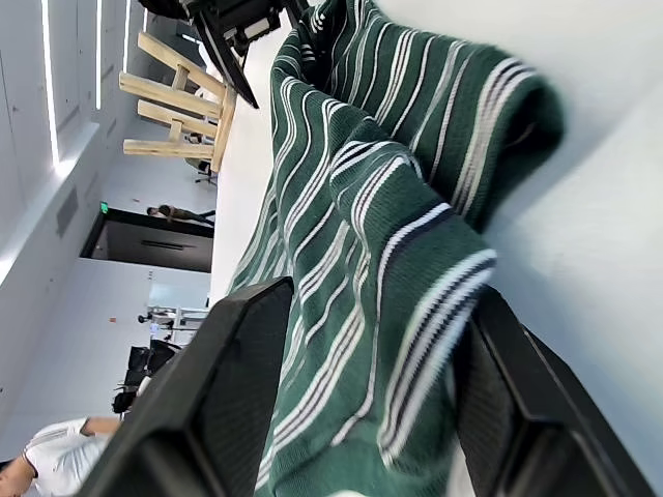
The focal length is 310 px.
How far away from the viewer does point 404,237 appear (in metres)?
0.076

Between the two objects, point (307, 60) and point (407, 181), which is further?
point (307, 60)

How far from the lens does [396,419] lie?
0.254ft

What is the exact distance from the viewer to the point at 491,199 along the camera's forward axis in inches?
3.53

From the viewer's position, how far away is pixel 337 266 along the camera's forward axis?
0.146 m

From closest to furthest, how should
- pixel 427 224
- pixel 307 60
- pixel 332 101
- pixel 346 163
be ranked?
1. pixel 427 224
2. pixel 346 163
3. pixel 332 101
4. pixel 307 60

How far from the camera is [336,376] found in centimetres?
12.3

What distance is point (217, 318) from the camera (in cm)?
6.8

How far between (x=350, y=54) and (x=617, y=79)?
159mm

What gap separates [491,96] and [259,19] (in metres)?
0.262

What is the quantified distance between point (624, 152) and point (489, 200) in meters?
0.031

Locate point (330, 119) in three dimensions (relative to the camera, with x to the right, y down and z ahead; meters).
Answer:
(-0.004, -0.067, 0.143)

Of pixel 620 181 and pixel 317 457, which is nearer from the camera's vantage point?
pixel 620 181

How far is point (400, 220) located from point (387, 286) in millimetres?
17

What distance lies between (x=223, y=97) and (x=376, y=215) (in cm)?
81.8

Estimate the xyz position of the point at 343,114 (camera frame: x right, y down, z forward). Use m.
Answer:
(0.002, -0.064, 0.133)

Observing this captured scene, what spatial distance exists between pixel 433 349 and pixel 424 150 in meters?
0.072

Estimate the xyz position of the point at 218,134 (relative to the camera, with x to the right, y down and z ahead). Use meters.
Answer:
(-0.298, -0.322, 0.769)

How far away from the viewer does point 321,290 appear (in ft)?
0.497

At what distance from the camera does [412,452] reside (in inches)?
2.99

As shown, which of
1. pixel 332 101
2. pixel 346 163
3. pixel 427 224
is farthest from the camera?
pixel 332 101

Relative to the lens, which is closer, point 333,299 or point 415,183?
point 415,183

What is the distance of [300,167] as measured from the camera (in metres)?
0.198
